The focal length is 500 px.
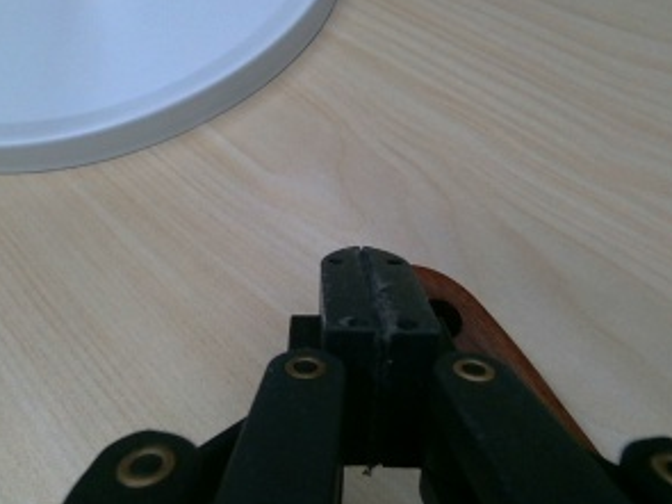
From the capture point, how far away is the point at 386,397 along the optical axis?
0.247ft

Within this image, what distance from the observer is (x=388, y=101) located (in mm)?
163

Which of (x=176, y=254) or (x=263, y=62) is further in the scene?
(x=263, y=62)

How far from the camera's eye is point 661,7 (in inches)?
7.13

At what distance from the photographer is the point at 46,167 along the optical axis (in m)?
0.154

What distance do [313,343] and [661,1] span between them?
0.621 ft

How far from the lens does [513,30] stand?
17.9 cm

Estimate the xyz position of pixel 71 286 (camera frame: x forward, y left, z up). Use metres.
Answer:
(0.133, 0.073, -0.009)

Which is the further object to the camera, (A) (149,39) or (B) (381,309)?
(A) (149,39)

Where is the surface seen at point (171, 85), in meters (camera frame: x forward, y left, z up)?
(0.157, 0.053, 0.054)

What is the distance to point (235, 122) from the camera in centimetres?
16.2

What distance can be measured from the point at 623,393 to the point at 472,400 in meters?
0.070

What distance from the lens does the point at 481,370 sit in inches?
2.80

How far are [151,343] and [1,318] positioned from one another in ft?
0.145

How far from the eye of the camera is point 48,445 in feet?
0.366

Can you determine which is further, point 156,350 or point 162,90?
point 162,90

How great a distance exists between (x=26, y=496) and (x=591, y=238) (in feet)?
0.496

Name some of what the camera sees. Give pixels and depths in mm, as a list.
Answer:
- brown spoon [484, 331]: 94 mm
